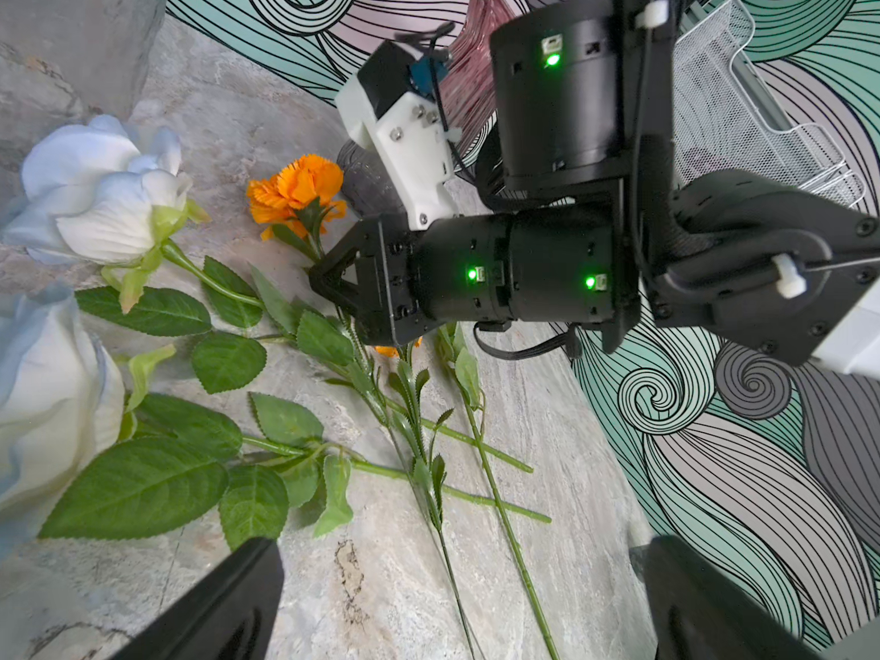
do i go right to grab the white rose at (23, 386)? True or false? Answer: false
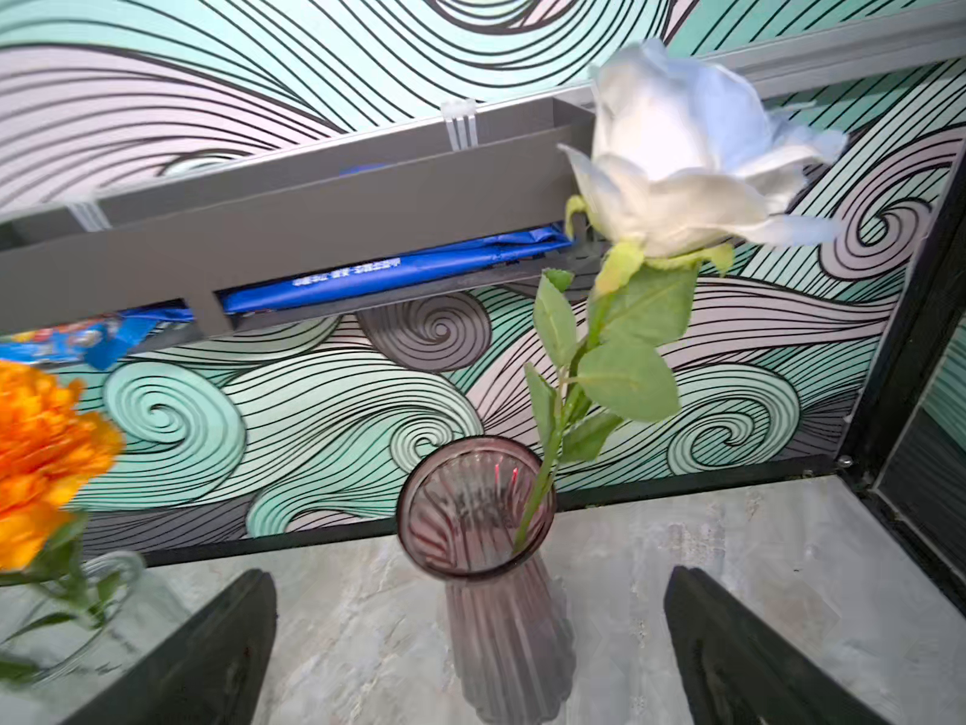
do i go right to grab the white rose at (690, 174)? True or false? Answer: true
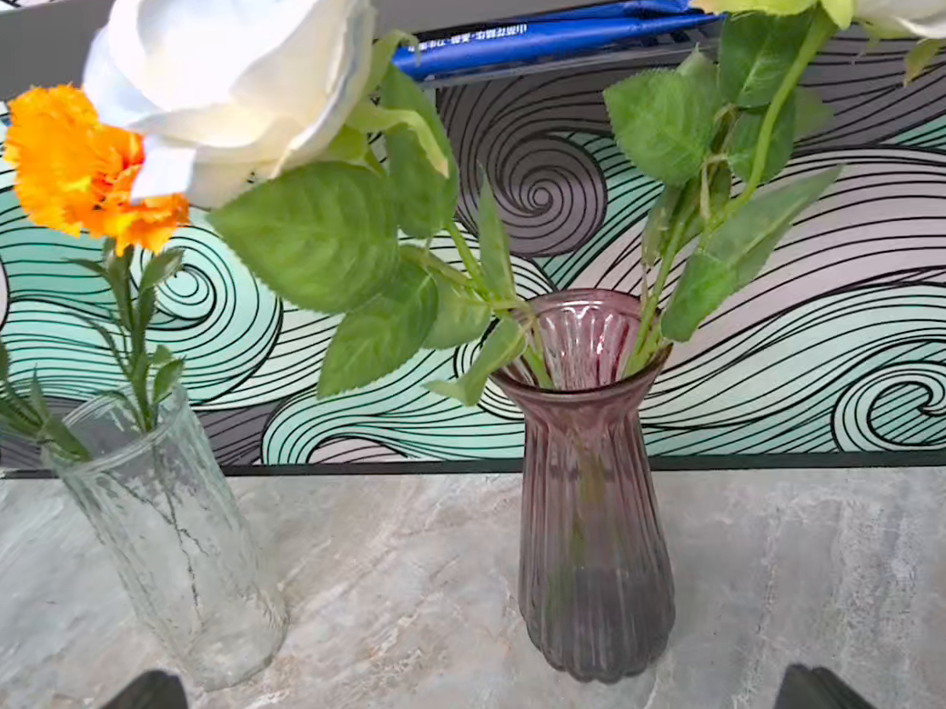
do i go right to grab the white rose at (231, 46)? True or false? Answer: false
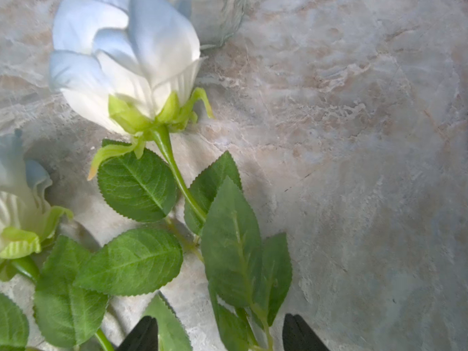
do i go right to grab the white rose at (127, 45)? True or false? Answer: false
